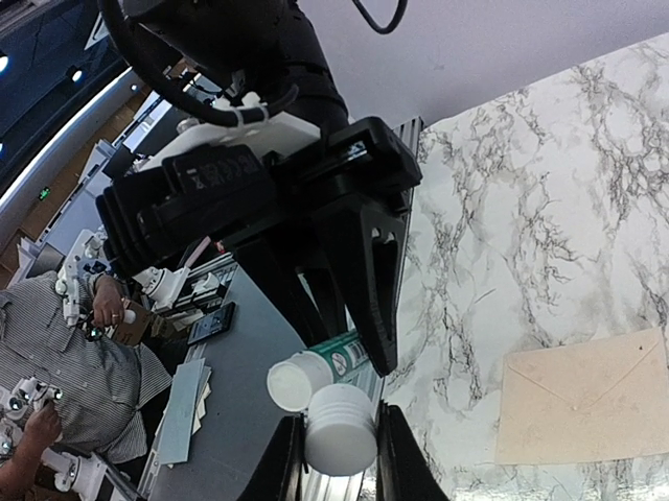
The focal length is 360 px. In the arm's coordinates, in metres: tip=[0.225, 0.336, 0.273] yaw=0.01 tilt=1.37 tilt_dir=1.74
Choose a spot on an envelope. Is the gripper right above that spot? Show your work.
Envelope: at (586, 402)
Spot straight below the gripper: (329, 430)
Offset right in the picture: about 0.081 m
Offset up in the picture: about 0.052 m
Picture right, in the arm's axes = (cos(yaw), sin(yaw)) = (cos(0.01), sin(0.01)) = (1.000, 0.010)
Picture up, in the arm's axes = (-sin(yaw), cos(yaw)) = (-0.010, 1.000)
Move = offset right * picture right + offset up * picture up = 0.081 * (1.000, 0.010) + 0.052 * (-0.010, 1.000) = (0.080, 0.053) m
Target = tip + move = (0.225, 0.336) + (0.080, 0.053) = (0.305, 0.389) m
Distance to move = sqrt(0.080^2 + 0.053^2) = 0.096 m
Lined up (within 0.02 m)? 0.096 >= 0.02, so no
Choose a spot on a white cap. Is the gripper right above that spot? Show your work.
White cap: at (296, 378)
Spot straight below the gripper: (329, 430)
Offset right in the picture: about -0.011 m
Offset up in the picture: about 0.020 m
Picture right, in the arm's axes = (cos(yaw), sin(yaw)) = (cos(0.01), sin(0.01)) = (1.000, 0.010)
Picture up, in the arm's axes = (-sin(yaw), cos(yaw)) = (-0.010, 1.000)
Move = offset right * picture right + offset up * picture up = -0.011 * (1.000, 0.010) + 0.020 * (-0.010, 1.000) = (-0.011, 0.020) m
Target = tip + move = (0.225, 0.336) + (-0.011, 0.020) = (0.214, 0.356) m
Distance to move = sqrt((-0.011)^2 + 0.020^2) = 0.023 m
Lined up (within 0.02 m)? 0.023 >= 0.02, so no
